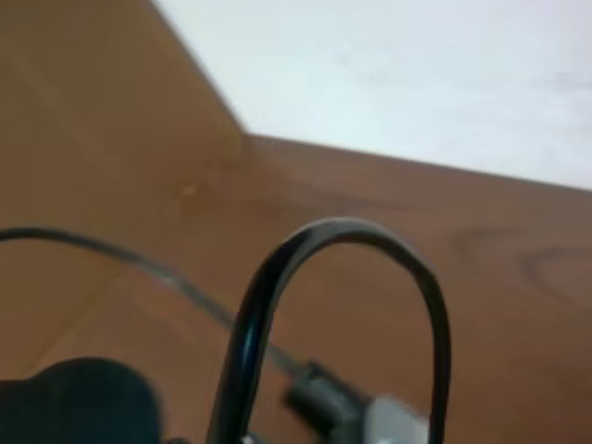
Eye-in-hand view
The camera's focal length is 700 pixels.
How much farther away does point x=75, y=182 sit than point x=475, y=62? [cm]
32.0

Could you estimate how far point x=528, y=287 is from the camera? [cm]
71.8

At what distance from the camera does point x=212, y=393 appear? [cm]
81.8

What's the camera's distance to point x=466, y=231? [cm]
81.1

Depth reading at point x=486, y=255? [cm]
77.2

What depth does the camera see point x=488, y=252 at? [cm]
77.3

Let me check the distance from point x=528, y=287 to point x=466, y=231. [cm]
11.4

